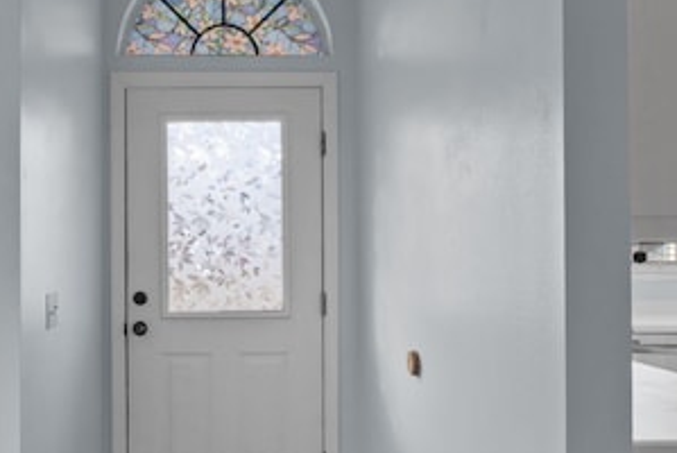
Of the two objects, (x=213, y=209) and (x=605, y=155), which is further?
(x=213, y=209)

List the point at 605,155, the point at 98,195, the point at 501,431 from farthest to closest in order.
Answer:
the point at 98,195
the point at 501,431
the point at 605,155

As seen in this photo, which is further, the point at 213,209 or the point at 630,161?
the point at 213,209

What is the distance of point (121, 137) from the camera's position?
3545mm

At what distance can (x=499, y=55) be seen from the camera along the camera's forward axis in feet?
6.27

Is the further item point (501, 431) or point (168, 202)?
point (168, 202)

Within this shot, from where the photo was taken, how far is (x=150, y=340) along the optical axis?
3570mm

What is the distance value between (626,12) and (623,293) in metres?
0.52

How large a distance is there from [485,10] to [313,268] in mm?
1895

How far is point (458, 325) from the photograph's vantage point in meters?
2.23

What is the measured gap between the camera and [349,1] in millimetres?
3737

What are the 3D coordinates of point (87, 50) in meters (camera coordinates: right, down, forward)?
(-1.01, -0.70, 3.12)

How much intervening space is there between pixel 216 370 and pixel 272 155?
1.02m

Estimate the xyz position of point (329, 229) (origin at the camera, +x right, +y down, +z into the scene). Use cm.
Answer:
(-5, 2, 370)

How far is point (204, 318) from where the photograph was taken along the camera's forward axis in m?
3.61

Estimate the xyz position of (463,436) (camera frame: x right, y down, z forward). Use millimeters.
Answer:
(325, 562, 2198)

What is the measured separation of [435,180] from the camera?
95.6 inches

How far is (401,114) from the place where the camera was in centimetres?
286

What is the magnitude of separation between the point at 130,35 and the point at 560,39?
2.55 metres

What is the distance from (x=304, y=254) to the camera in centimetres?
369

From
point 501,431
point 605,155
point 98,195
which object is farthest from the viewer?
point 98,195

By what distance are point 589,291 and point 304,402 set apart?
7.61ft

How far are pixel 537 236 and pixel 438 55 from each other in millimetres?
889
